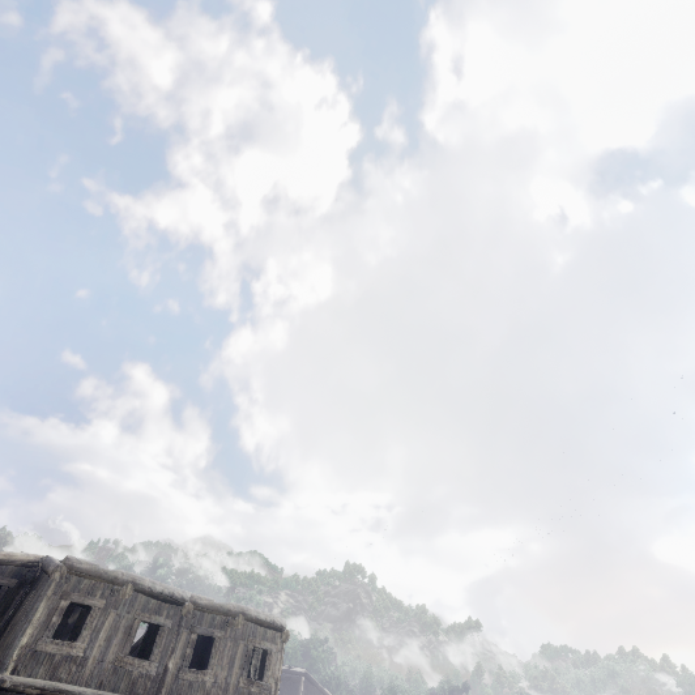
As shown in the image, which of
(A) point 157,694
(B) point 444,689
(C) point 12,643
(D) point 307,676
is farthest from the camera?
(B) point 444,689

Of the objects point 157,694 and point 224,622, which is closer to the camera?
point 157,694

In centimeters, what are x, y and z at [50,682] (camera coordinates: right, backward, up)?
(-816, -1206, -912)

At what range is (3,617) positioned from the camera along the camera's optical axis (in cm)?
1347

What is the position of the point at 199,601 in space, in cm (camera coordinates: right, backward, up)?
(-535, -1565, -906)

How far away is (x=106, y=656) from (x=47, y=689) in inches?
61.2

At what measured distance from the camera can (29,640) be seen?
12.2 meters

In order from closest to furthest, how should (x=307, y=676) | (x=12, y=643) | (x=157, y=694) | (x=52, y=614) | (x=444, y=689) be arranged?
(x=12, y=643), (x=52, y=614), (x=157, y=694), (x=307, y=676), (x=444, y=689)

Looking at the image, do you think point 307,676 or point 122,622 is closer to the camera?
point 122,622

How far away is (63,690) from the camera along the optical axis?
39.9 feet

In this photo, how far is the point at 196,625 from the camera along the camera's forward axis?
15348 mm

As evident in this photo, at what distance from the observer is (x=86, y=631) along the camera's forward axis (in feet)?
43.0

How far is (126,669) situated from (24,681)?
272 centimetres

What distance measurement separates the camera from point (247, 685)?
15.6 meters

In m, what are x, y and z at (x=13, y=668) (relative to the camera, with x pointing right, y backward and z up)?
(-8.92, -11.72, -8.50)

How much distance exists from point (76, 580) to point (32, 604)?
3.72 feet

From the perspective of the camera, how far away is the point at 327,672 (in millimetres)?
58901

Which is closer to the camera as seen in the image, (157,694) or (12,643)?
(12,643)

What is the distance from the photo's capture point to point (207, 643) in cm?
1719

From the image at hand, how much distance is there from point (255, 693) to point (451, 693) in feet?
228

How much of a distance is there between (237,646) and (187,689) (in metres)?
2.01

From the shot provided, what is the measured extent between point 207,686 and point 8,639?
20.6ft

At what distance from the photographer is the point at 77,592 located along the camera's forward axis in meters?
13.3
